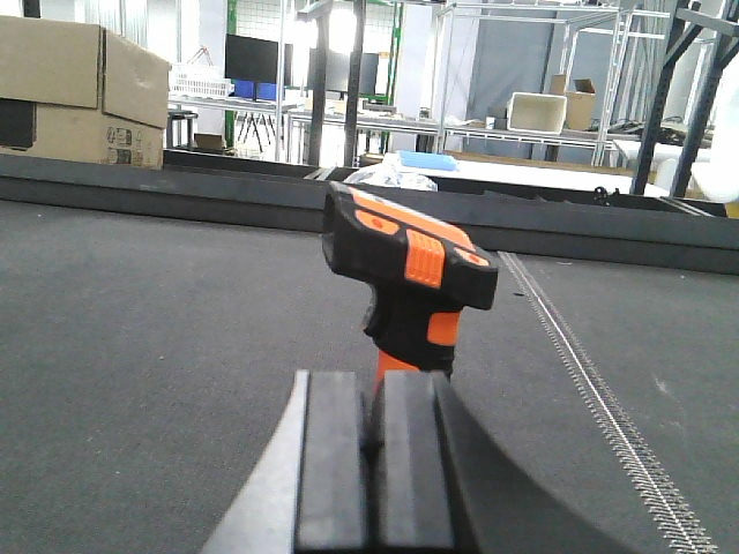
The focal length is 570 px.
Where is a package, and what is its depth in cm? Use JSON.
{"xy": [83, 98], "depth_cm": 93.1}
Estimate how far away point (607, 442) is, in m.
0.43
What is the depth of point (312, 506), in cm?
8.0
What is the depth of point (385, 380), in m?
0.11
